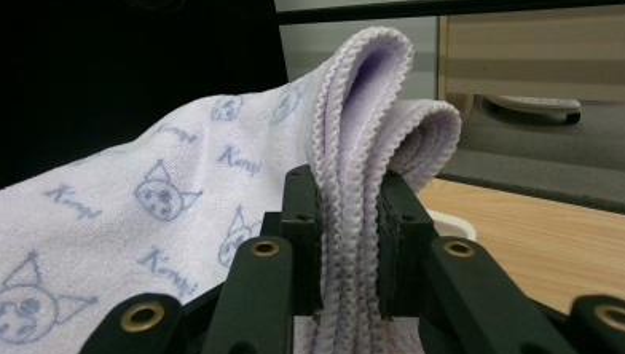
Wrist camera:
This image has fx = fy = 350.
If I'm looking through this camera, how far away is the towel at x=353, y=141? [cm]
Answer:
roughly 9.3cm
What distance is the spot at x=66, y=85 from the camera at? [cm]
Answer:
roughly 97.3cm
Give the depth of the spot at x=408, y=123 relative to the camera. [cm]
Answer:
roughly 9.3cm
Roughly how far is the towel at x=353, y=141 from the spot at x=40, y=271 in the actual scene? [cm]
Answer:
roughly 9.8cm
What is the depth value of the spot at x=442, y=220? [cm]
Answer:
roughly 27.8cm
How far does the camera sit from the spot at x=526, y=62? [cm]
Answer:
roughly 114.5cm
